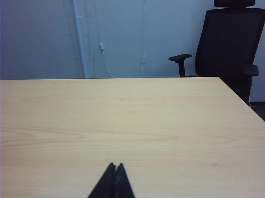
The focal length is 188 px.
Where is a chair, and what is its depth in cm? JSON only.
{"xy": [230, 46], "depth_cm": 144.2}
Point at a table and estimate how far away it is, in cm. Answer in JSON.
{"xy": [124, 124], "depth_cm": 44.1}
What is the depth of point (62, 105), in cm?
54.7
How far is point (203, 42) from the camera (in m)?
1.594
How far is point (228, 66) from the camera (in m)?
1.465
